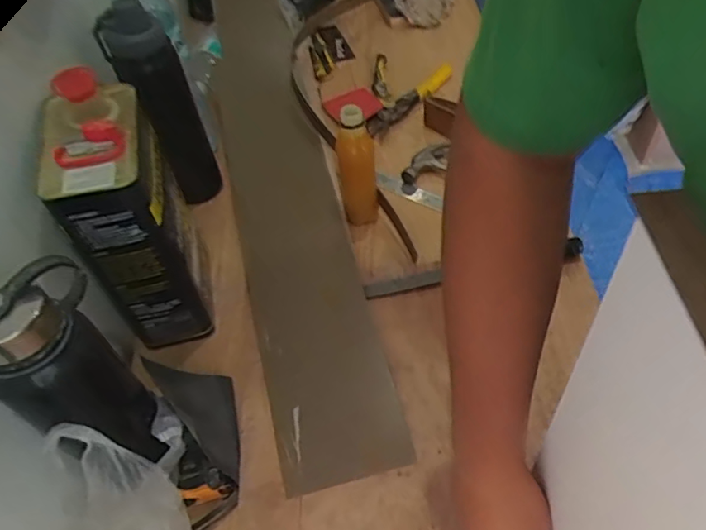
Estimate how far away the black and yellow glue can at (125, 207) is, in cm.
62.6
